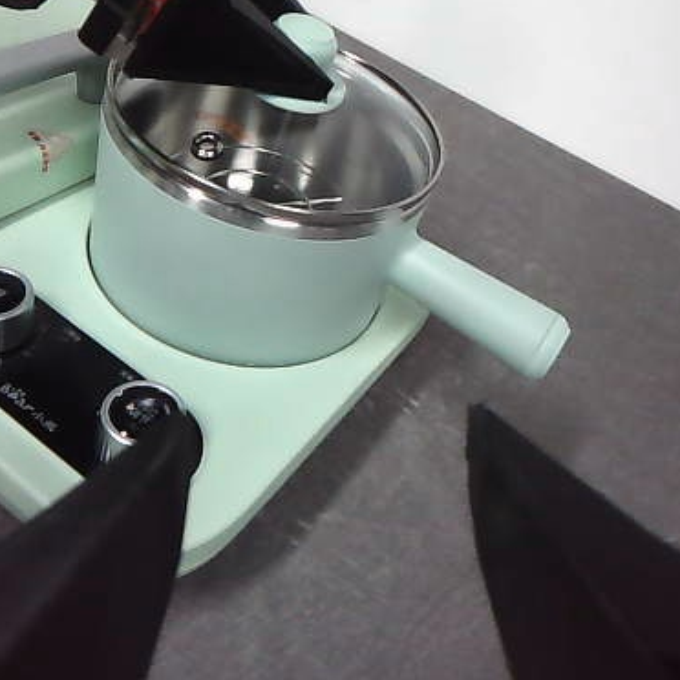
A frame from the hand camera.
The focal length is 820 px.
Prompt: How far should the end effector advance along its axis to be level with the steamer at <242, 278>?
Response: 206 mm

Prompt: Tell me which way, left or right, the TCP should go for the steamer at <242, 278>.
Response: left

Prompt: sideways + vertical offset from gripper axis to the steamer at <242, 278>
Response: left by 36 mm; down by 66 mm

